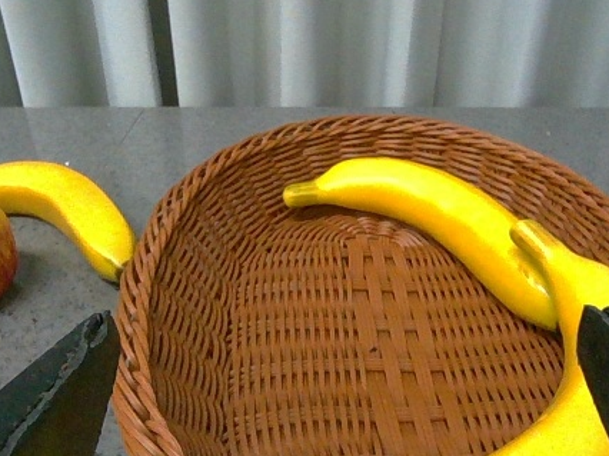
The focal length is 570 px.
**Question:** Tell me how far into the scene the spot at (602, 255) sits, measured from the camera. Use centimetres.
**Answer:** Approximately 30.9 centimetres.

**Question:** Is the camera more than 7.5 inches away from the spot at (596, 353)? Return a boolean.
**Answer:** False

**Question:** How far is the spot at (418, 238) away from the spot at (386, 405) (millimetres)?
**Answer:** Approximately 136 millimetres.

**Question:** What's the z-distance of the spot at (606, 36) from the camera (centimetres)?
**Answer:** Approximately 62.0 centimetres.

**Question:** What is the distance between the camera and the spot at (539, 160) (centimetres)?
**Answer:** Approximately 36.8 centimetres.

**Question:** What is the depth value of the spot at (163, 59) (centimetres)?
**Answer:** Approximately 61.6 centimetres.

